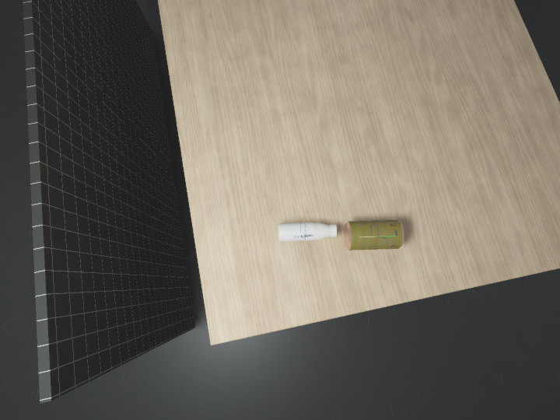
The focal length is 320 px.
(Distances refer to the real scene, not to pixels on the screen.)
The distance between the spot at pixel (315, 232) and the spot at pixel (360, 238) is 10.1 cm.
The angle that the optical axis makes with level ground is 77°.
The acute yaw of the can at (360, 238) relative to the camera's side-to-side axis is 2°.
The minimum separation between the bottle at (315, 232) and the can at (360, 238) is 2.1 cm.
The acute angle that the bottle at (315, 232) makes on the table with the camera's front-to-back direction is 88°.
